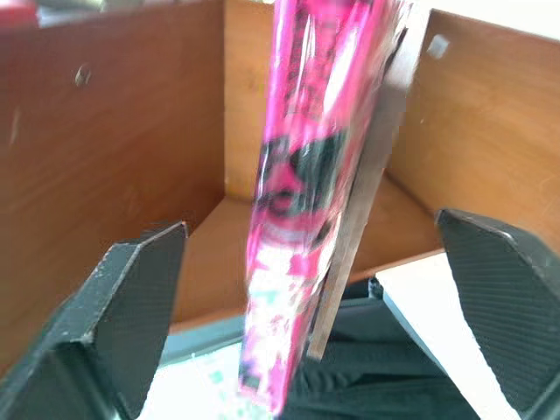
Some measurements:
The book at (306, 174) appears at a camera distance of 8.8 cm.
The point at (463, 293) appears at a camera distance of 9.3 cm.
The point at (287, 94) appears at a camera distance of 8.2 cm.
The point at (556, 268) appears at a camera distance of 6.6 cm.
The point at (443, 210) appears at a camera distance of 10.4 cm.
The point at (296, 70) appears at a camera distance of 7.9 cm.
